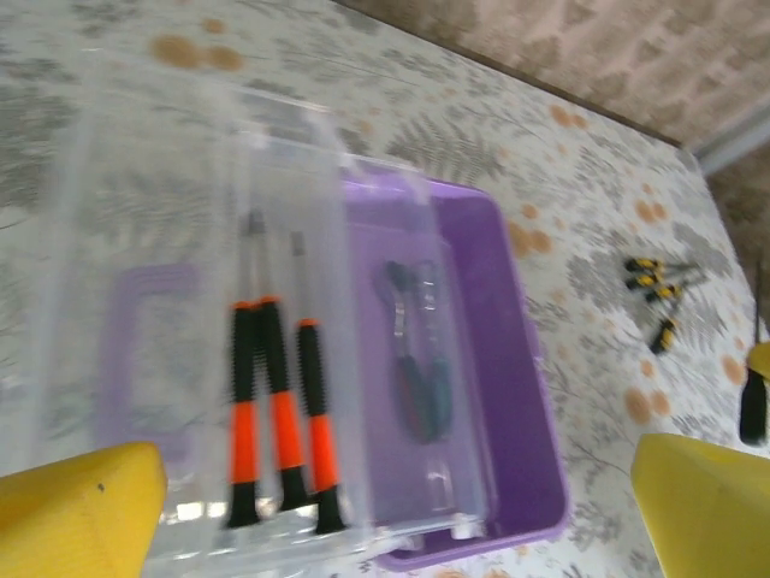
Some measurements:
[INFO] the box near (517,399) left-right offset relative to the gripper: Right by 9 centimetres.
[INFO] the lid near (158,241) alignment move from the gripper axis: Left by 17 centimetres, down by 4 centimetres.
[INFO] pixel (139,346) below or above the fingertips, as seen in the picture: Above.
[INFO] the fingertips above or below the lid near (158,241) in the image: Below.
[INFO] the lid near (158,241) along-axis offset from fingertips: 24 centimetres.
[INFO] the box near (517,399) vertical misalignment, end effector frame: Down by 15 centimetres.
